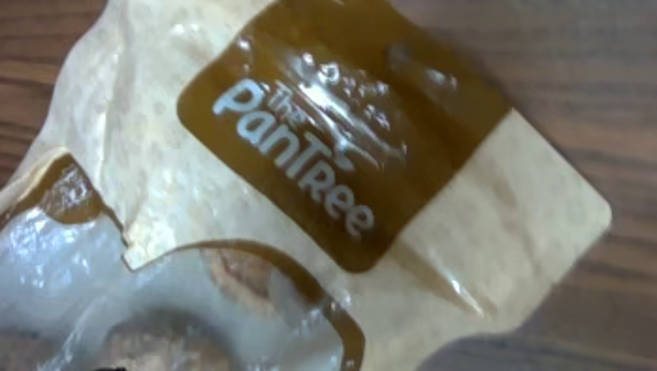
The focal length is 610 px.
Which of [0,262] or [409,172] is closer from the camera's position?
[409,172]

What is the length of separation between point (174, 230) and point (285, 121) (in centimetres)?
4.7

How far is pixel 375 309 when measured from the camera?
0.167 meters

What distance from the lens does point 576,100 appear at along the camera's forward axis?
0.547 ft

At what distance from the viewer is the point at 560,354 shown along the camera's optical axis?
180 mm

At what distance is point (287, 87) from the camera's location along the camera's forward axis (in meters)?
0.165

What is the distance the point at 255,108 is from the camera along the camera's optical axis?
6.50 inches

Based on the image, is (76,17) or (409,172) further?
(76,17)

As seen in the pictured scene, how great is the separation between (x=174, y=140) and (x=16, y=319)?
0.090 m

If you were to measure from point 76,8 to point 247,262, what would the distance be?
0.328ft

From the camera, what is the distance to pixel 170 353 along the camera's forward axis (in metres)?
0.192

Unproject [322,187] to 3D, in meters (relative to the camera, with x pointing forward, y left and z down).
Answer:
(0.163, 0.001, 0.000)

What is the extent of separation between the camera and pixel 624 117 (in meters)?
0.164

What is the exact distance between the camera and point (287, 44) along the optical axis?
0.166m

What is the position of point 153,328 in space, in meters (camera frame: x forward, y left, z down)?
(0.192, 0.053, 0.043)

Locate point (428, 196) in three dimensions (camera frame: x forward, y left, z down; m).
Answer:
(0.164, -0.027, 0.003)

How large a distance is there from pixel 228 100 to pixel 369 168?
42mm

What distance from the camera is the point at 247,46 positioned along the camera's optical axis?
16.7cm

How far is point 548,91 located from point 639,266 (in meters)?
0.058

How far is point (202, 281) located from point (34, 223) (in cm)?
6.2

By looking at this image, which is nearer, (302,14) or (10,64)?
(302,14)
